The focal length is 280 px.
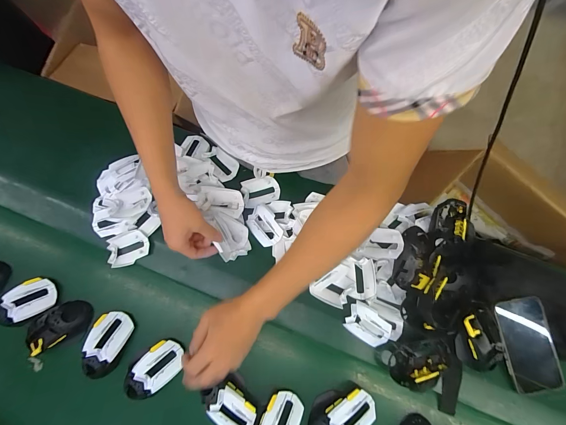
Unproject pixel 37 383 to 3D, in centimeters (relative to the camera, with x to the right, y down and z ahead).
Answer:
(-60.9, 42.2, 69.5)

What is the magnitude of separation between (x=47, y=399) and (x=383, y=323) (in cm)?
82.5

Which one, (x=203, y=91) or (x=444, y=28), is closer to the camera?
(x=444, y=28)

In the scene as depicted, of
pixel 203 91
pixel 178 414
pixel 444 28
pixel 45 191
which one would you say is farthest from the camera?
pixel 178 414

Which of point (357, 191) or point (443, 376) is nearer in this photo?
point (357, 191)

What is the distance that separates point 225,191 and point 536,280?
0.57 meters

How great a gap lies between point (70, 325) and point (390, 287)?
1.938ft

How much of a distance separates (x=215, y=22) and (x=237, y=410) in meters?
0.55

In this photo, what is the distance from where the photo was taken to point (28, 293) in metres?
0.52

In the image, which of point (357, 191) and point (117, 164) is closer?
point (357, 191)

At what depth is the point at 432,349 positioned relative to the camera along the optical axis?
492 mm

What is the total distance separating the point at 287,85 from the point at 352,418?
20.33 inches

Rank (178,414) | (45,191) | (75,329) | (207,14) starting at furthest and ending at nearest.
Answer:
(178,414), (45,191), (75,329), (207,14)

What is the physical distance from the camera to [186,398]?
84.3 centimetres

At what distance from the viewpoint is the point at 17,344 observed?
28.45 inches

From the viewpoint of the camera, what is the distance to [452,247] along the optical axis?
21.11 inches

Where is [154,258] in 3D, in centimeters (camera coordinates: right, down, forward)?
(-24.9, 8.9, 54.3)

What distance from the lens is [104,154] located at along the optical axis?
2.266 feet

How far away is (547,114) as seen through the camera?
1404 mm

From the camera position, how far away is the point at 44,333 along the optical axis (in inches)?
19.81

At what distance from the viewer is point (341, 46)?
20.8 cm

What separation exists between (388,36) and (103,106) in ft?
2.59

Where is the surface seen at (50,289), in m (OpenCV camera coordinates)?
(-0.443, 0.146, 0.534)
